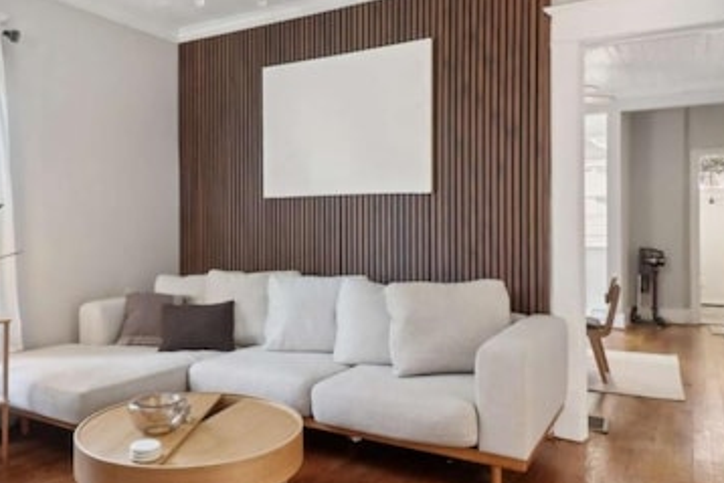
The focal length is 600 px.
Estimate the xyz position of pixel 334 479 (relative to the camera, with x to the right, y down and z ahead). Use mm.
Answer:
(-140, 1123, 2870)

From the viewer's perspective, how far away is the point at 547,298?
3.61 meters

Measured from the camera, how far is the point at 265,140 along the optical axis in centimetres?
443

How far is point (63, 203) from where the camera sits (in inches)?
152

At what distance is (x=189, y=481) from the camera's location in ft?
6.44

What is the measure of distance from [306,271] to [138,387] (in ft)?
5.26

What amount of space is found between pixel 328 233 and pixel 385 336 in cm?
105

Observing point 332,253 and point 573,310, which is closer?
point 573,310

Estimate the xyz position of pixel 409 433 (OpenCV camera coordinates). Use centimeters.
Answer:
(21, 89, 286)

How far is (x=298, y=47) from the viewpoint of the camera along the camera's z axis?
14.2 feet

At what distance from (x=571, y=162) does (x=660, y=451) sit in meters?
1.58

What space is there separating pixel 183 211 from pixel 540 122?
2805 mm

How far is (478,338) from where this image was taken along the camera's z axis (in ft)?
10.7

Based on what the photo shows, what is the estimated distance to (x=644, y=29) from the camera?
335 cm

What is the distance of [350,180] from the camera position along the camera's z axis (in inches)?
164

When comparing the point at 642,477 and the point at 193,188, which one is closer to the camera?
the point at 642,477

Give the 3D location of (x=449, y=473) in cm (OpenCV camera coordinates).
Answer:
(41, 112, 301)

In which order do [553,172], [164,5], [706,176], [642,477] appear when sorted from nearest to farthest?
[642,477] < [553,172] < [164,5] < [706,176]

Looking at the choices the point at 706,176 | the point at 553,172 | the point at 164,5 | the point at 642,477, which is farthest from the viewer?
the point at 706,176

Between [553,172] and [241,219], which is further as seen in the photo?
[241,219]

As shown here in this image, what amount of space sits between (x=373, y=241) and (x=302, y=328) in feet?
2.59

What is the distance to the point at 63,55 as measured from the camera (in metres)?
3.86

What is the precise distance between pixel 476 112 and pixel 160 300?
2361 millimetres
